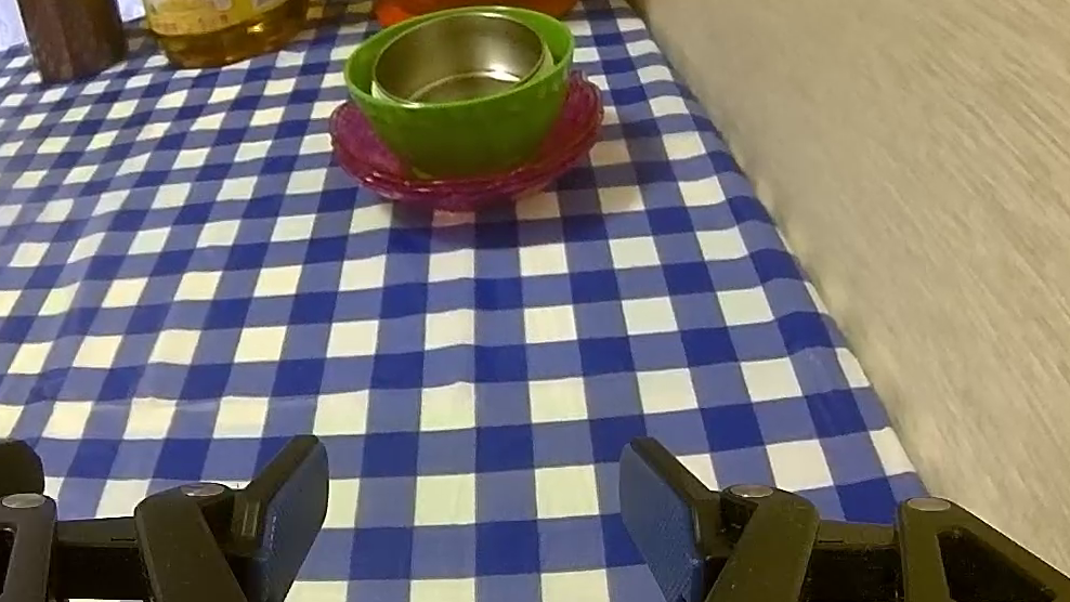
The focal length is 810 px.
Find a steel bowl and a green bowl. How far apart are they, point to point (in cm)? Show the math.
Steel bowl: pixel (460, 55), depth ~ 55.5 cm
Green bowl: pixel (490, 133), depth ~ 47.4 cm
Offset across the image ~ 7.1 cm
Depth offset = 55.5 - 47.4 = 8.1 cm
Distance = sqrt(offset across the image**2 + depth offset**2) = sqrt(7.1**2 + 8.1**2) = 10.8 cm
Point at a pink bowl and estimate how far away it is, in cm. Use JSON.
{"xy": [574, 133], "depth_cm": 50.0}
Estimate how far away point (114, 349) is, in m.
0.460
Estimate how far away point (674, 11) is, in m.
0.666
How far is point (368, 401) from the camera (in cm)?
41.3
